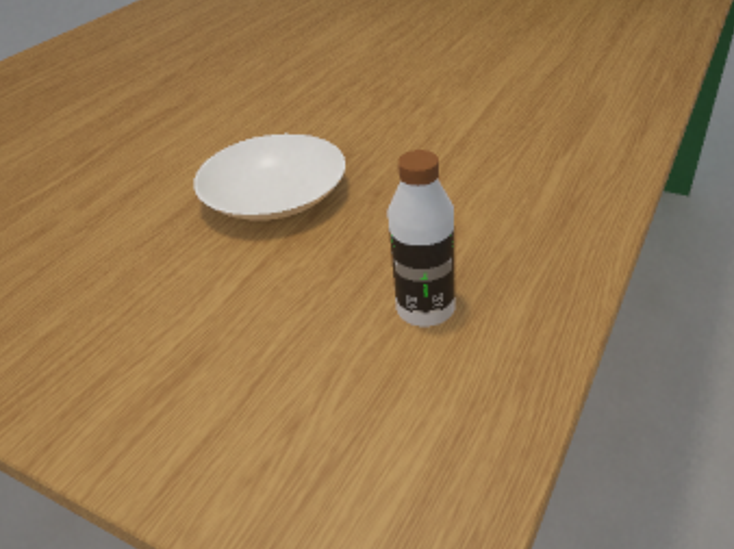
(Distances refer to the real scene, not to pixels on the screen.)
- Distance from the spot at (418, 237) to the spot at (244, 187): 12.5 inches
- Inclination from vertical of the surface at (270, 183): 89 degrees
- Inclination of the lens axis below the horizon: 40 degrees
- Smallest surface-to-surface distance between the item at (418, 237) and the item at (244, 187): 5.6 inches
